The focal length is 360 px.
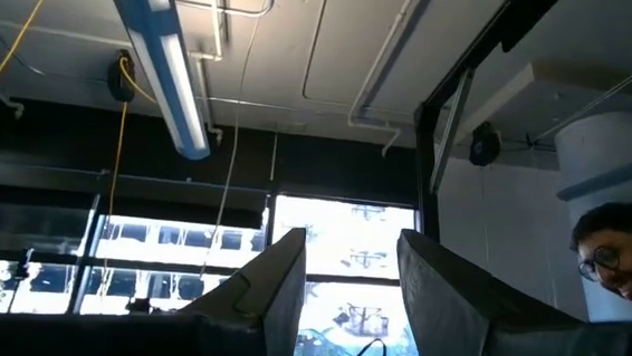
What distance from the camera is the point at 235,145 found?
12.395 ft

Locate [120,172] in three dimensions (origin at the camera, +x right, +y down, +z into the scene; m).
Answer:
(-1.862, -0.053, 3.448)

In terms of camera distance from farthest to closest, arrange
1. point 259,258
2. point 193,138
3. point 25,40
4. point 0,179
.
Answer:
1. point 0,179
2. point 25,40
3. point 193,138
4. point 259,258

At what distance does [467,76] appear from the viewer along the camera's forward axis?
0.776 m

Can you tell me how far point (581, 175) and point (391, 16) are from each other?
223.8cm

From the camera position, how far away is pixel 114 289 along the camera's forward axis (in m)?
3.202

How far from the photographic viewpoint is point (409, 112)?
346.7 cm

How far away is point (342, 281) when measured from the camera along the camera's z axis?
367.6 centimetres

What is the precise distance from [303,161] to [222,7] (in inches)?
73.55

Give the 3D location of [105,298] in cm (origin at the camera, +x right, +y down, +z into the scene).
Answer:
(-184.5, 105.8, 316.6)

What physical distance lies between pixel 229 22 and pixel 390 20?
111.5 centimetres

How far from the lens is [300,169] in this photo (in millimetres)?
3891

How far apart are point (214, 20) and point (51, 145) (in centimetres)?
215.9

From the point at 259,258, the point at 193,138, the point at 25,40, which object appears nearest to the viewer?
the point at 259,258

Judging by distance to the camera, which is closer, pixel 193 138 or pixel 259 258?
pixel 259 258

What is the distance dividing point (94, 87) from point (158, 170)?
899 millimetres

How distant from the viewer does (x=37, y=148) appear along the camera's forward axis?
3350 millimetres

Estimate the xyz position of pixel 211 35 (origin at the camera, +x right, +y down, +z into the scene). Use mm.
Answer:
(-753, -1032, 2616)

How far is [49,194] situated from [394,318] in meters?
3.502

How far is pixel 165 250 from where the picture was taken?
3391 mm

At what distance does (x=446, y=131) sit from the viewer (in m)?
0.826

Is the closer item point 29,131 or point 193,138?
point 193,138

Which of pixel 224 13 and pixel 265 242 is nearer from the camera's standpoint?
pixel 224 13
